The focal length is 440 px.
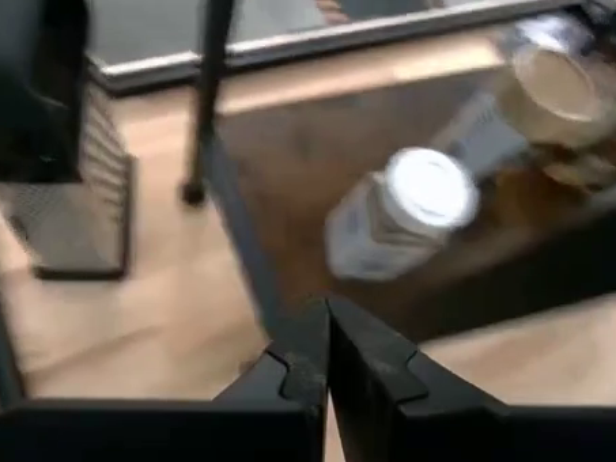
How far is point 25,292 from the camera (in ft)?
1.152

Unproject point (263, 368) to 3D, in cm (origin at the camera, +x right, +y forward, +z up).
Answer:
(-0.7, 6.7, -2.1)

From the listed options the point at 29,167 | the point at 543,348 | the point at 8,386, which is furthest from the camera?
the point at 543,348

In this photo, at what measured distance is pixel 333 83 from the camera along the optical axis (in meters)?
0.531

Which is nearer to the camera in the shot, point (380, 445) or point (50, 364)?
point (380, 445)

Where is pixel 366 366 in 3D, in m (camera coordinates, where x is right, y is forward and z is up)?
(0.009, 0.070, -0.021)

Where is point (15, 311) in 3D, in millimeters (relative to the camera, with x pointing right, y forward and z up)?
(-241, 344, -67)

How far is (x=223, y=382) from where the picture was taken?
1.221 feet

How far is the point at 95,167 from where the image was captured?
0.273 meters

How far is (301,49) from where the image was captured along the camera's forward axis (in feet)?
1.716

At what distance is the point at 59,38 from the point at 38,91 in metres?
0.053

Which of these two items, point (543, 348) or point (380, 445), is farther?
point (543, 348)

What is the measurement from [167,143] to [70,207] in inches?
7.65

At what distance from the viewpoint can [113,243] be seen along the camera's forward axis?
33.8cm

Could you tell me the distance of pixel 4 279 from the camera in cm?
35.0

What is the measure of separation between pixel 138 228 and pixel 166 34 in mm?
1317

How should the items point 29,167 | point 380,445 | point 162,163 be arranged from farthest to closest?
point 162,163, point 29,167, point 380,445

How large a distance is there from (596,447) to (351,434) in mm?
51

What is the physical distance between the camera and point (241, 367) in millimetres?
381

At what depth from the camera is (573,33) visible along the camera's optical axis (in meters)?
0.688

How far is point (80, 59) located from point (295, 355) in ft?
0.804

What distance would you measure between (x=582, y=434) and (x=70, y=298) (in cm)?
39.7

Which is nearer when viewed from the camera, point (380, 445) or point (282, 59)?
point (380, 445)
